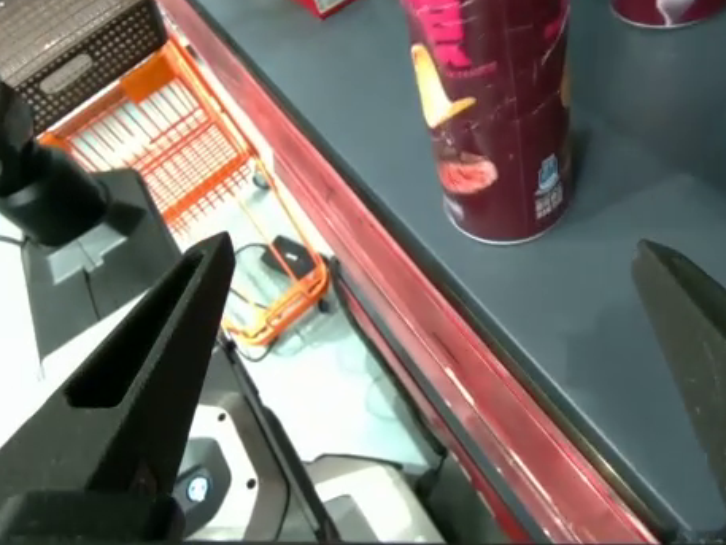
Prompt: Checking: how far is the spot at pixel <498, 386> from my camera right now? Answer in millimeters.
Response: 237 mm.

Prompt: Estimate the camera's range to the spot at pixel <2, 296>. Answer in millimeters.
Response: 1804 mm.

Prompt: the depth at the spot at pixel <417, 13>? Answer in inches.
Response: 6.6 in.

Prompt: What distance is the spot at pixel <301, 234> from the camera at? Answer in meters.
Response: 1.445 m.

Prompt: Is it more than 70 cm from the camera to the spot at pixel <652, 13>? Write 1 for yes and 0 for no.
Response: 0

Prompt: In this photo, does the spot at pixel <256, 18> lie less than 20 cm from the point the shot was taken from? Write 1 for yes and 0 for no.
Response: 0

